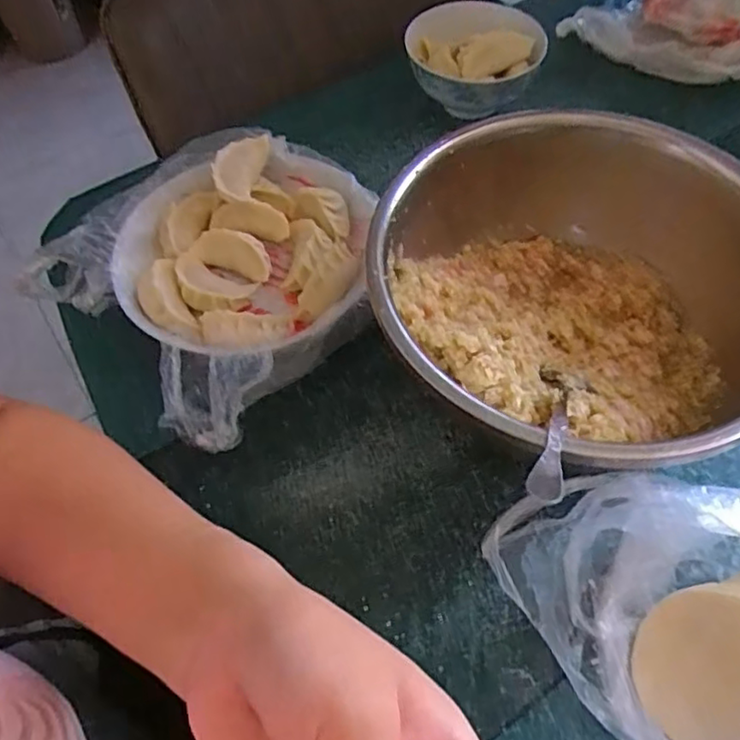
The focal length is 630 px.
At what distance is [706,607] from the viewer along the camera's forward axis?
31.7 cm

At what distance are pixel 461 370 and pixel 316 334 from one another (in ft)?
0.376

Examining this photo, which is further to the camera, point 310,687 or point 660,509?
point 660,509

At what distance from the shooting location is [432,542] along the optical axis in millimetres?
383

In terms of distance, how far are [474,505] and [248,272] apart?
0.789 ft

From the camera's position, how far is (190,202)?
50.2 centimetres

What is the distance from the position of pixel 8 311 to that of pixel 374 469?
1376 mm

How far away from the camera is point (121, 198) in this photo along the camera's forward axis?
51.1cm

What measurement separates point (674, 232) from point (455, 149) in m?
0.175

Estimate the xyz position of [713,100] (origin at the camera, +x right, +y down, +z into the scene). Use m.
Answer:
(0.361, -0.283, 0.631)

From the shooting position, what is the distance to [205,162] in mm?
501

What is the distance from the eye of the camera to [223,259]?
486mm

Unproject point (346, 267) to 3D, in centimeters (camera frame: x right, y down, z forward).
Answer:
(-1.6, -7.5, 45.7)

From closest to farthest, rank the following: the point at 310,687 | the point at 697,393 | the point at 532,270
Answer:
the point at 310,687, the point at 697,393, the point at 532,270

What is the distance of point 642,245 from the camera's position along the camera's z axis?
0.464m

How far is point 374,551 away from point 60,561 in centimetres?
17.3

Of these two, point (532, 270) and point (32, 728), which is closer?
point (32, 728)

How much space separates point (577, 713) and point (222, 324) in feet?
1.040

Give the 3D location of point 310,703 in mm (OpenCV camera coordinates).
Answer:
(-16, 93, 179)

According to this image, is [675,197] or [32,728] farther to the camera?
[675,197]

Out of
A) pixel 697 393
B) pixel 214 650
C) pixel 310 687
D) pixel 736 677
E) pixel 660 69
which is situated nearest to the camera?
pixel 310 687

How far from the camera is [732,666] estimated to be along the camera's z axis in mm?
306

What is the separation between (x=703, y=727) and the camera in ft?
1.020
